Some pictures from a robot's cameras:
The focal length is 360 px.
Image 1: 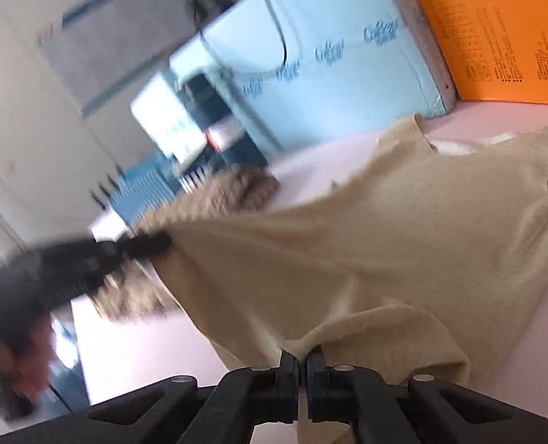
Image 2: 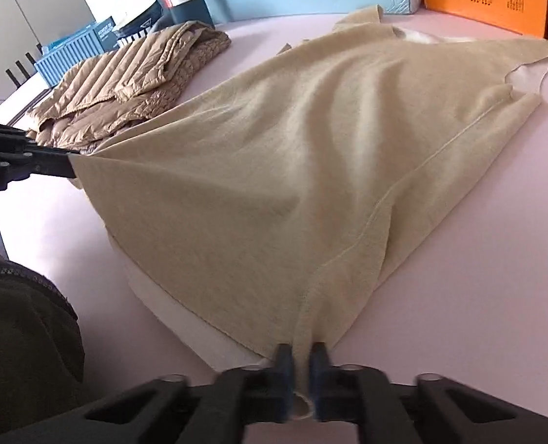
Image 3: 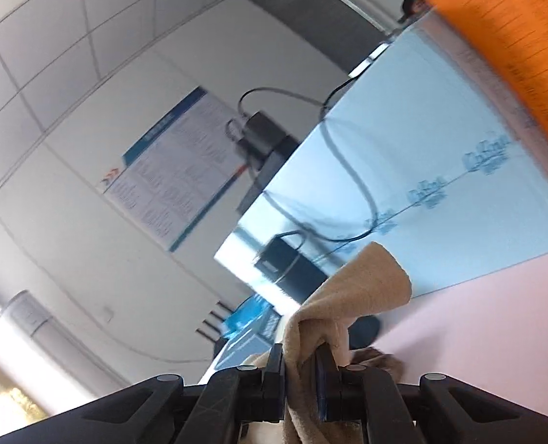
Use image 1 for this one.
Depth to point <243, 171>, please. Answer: 57.0 cm
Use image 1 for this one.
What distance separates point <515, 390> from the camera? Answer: 15.6 cm
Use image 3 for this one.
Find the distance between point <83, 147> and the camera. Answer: 244.0 cm
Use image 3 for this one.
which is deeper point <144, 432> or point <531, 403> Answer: Point <531, 403>
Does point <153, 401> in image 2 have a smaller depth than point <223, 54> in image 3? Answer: Yes
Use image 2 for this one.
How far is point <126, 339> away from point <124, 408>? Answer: 19.6 cm
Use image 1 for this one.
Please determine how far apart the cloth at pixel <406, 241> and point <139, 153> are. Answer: 248.3 cm
